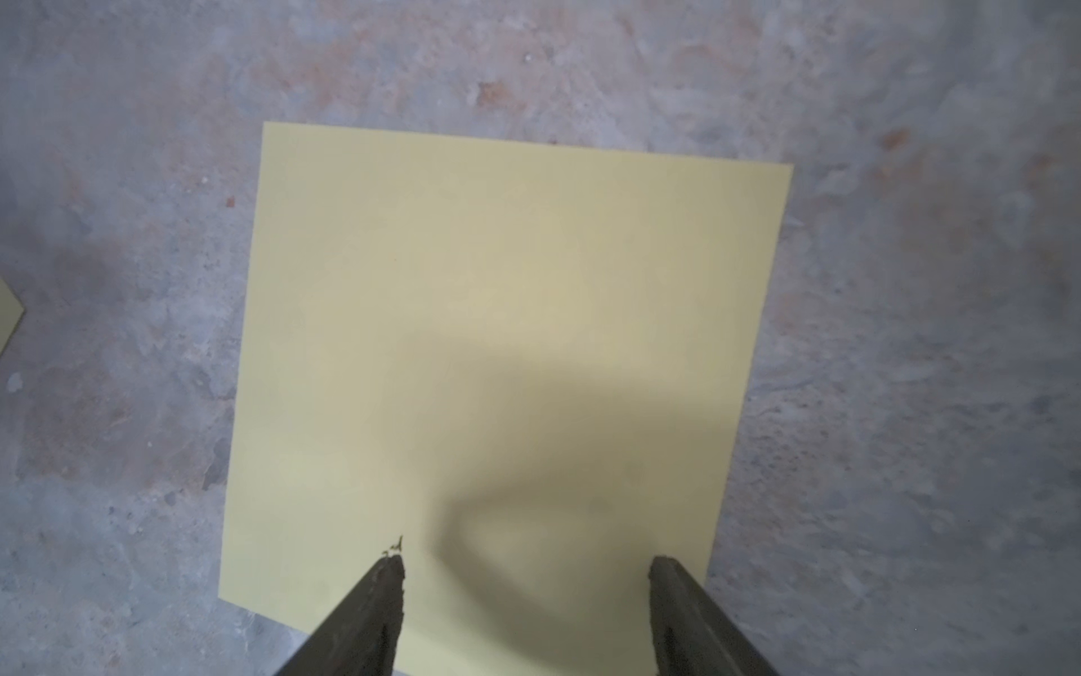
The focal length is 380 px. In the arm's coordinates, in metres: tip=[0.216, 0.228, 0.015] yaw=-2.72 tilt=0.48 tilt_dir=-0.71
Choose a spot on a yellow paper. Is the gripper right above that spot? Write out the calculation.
Yellow paper: pixel (504, 303)
Spot straight below the gripper: (533, 554)
Offset right in the picture ≈ -0.008 m
Offset up in the picture ≈ 0.064 m
Picture right, in the arm's axes = (cos(yaw), sin(yaw)) = (cos(-2.72), sin(-2.72)) = (-0.912, -0.409)
Picture up, in the arm's axes = (-sin(yaw), cos(yaw)) = (0.409, -0.912)
Move = offset right × picture right + offset up × picture up = -0.008 × (-0.912, -0.409) + 0.064 × (0.409, -0.912) = (0.033, -0.055) m
New position = tip + move = (0.216, 0.228) + (0.033, -0.055) = (0.249, 0.173) m
Distance to move = √(0.033² + (-0.055)²) = 0.064 m
Lined up (within 0.02 m)? 0.064 ≥ 0.02, so no
